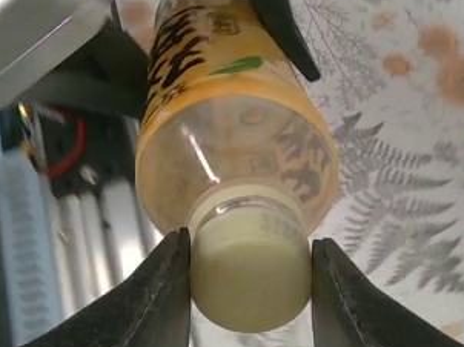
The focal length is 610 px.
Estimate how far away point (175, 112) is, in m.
0.168
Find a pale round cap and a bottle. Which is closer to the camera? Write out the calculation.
Pale round cap: at (249, 255), depth ≈ 13.5 cm
Bottle: at (235, 157), depth ≈ 16.8 cm
Comparison: 13.5 < 16.8
Closer: pale round cap
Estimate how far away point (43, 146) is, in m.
0.507
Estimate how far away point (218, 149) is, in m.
0.168
